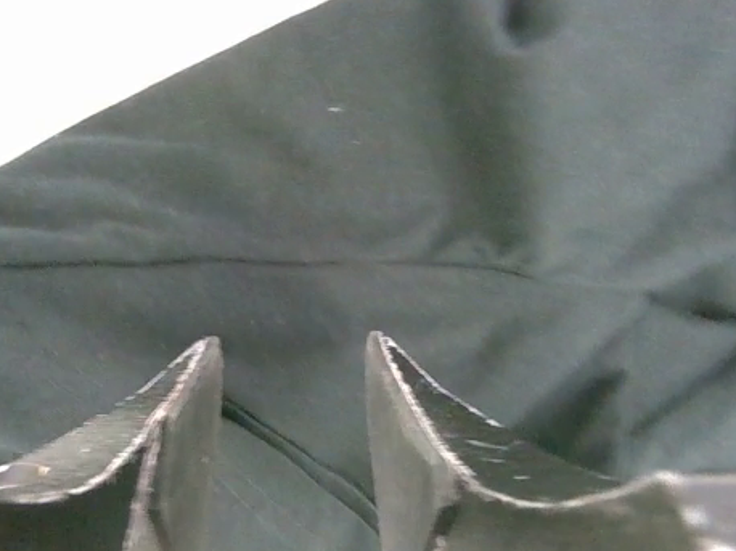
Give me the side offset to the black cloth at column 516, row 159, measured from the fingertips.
right by 5.6 cm
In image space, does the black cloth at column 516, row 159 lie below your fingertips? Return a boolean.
false
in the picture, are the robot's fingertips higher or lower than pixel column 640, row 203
lower
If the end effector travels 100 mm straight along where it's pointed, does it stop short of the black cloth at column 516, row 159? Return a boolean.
false
